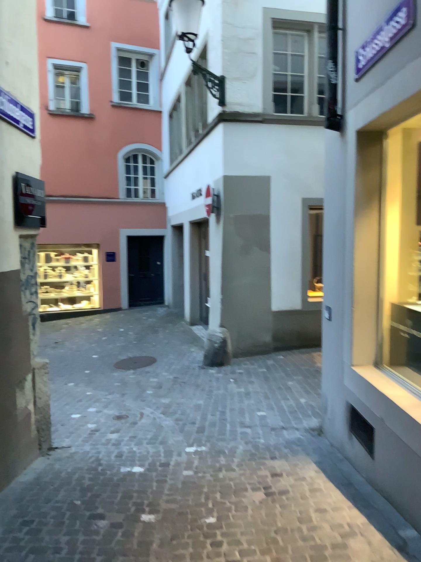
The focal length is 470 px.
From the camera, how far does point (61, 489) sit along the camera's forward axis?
10.2ft

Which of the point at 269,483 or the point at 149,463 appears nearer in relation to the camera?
the point at 269,483

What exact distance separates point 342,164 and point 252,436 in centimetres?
245

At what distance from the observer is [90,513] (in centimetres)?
279

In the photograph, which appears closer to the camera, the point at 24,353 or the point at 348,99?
the point at 348,99

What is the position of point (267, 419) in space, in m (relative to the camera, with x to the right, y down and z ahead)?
(0.57, 1.42, 4.63)

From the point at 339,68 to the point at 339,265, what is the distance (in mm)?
1515

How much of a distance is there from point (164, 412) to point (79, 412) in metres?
0.90

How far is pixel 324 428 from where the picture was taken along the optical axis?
4.10 m

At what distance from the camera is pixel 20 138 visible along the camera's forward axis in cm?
358

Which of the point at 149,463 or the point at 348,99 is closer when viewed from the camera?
the point at 348,99

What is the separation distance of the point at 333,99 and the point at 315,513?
2.92 meters

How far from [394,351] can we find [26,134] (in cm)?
324

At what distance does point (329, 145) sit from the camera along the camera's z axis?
3.83 m

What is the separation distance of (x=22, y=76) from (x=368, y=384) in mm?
3284

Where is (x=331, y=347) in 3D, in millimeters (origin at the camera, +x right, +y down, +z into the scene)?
(1021, 604, 3945)

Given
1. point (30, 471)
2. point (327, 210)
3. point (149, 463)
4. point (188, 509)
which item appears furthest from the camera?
point (327, 210)

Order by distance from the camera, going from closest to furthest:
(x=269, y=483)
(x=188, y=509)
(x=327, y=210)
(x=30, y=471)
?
(x=188, y=509), (x=269, y=483), (x=30, y=471), (x=327, y=210)

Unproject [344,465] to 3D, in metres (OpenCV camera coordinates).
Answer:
(0.97, 1.38, 3.40)

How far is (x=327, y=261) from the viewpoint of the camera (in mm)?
3975

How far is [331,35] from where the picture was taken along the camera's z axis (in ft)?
11.9

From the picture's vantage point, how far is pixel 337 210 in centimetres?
370

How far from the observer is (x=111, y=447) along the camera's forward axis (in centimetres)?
403
